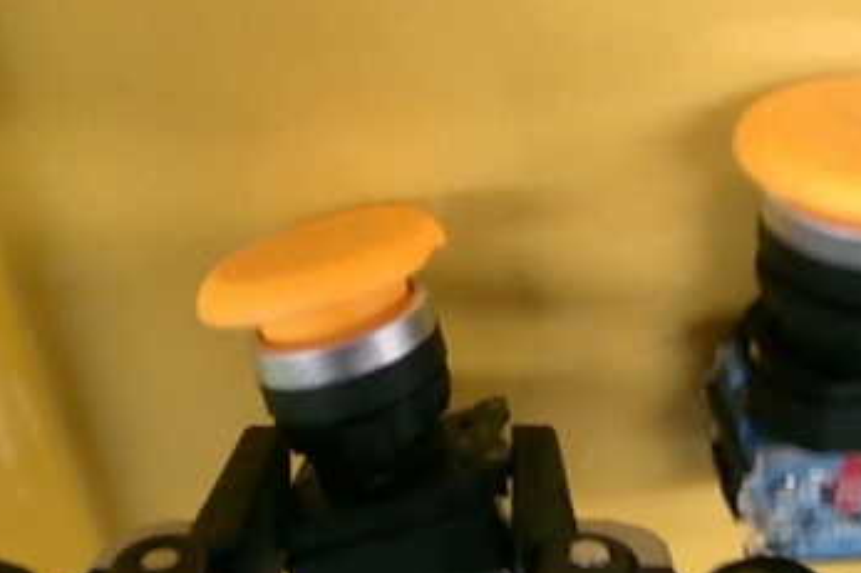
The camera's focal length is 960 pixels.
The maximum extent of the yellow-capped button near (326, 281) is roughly 38 millimetres.
